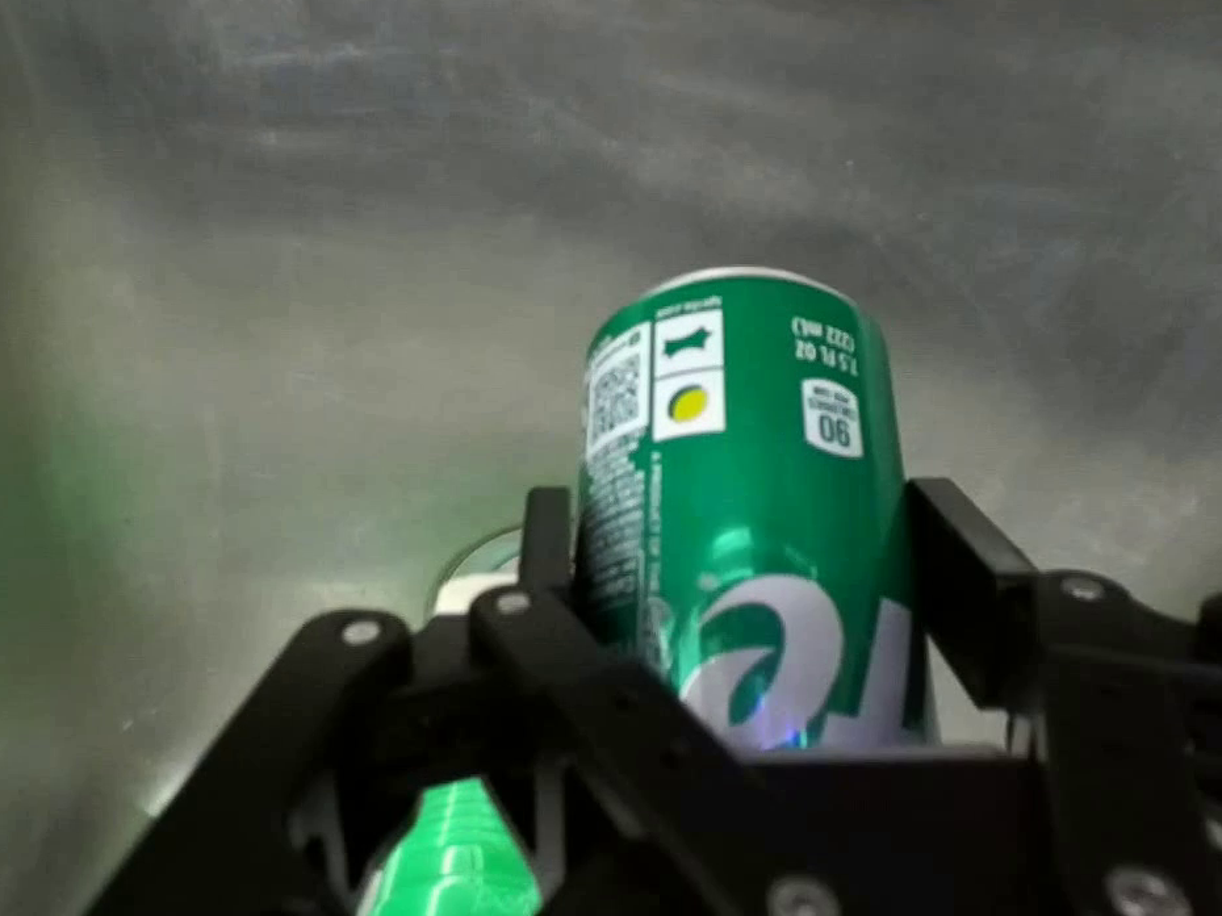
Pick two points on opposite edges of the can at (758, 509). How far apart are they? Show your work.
Physical size ≈ 5.0 cm
Endpoints: (579, 520), (903, 501)
Size in the image = √((903 - 579)² + (520 - 501)²) = 325 px
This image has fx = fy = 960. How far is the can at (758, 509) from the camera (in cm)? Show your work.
Distance = focal length × physical size / size in the image = 960 × 5.0 / 325 = 14.8 cm
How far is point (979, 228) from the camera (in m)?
0.24
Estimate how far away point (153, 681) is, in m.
0.36
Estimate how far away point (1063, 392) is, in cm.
27.3
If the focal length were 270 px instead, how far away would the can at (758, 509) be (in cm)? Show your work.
Distance = focal length × physical size / size in the image = 270 × 5.0 / 325 = 4.2 cm
